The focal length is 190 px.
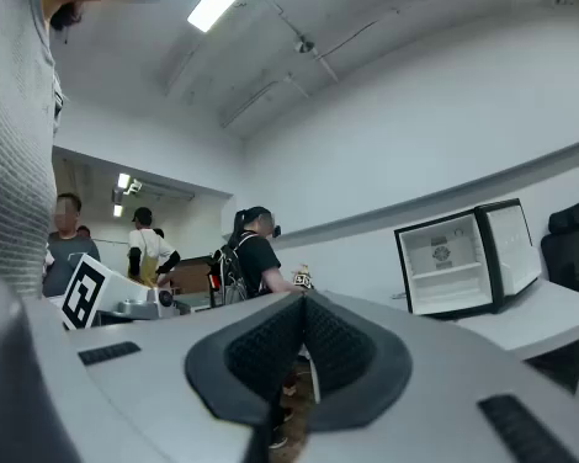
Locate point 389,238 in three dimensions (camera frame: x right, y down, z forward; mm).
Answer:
(841, 75, 1457)

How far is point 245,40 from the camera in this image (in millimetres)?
1309

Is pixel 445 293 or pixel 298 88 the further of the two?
pixel 298 88

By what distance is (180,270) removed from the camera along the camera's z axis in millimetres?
3739

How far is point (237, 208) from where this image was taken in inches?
92.89

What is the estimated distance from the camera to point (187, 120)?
76.81 inches

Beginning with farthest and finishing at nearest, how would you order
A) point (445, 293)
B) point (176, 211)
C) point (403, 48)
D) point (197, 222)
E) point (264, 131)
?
point (176, 211) > point (197, 222) > point (264, 131) > point (403, 48) > point (445, 293)

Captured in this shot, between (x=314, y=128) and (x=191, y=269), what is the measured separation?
329.3 cm

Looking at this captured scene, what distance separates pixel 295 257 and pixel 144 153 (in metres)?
1.948

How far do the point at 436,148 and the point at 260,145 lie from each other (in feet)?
6.936

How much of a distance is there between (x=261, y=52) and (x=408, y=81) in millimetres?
1574

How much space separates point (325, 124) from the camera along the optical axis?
178.0cm

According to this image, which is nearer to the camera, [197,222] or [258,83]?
[258,83]

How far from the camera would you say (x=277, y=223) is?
2.109m

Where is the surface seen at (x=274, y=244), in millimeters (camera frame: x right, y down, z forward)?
(-187, 159, 2284)

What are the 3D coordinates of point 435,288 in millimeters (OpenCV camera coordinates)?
(815, 354, 885)

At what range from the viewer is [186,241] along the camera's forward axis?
11.647ft

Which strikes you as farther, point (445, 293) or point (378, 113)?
point (378, 113)

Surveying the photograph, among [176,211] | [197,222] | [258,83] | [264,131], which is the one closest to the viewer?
[258,83]

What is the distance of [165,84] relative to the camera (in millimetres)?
1679

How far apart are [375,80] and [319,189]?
4.289 feet

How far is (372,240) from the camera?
1.548 m

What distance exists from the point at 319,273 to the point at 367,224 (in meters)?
0.677
